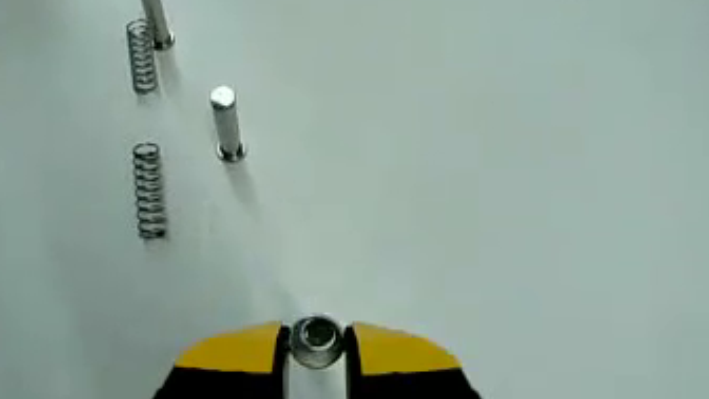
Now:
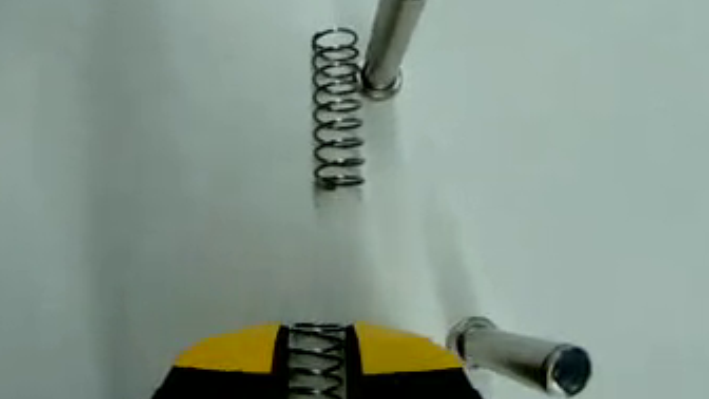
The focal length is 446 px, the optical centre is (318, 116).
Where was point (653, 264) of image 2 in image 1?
[352, 93]
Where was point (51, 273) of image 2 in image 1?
[17, 171]
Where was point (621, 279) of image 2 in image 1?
[326, 103]
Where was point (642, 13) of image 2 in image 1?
out of view
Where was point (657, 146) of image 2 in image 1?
[344, 32]
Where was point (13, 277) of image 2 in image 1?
out of view
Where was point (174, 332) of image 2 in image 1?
[81, 176]
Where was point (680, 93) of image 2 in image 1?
[365, 1]
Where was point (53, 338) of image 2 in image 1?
[20, 205]
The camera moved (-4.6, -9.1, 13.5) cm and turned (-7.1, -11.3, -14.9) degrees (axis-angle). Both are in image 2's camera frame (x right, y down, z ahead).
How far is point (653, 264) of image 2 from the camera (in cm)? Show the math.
Match in image 1: (352, 93)
Lens distortion: too large to triangulate
Depth by eye ≈ 12.7 cm
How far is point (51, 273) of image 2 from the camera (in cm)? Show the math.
Match in image 1: (17, 171)
Lens distortion: too large to triangulate
Depth by eye ≈ 12.3 cm
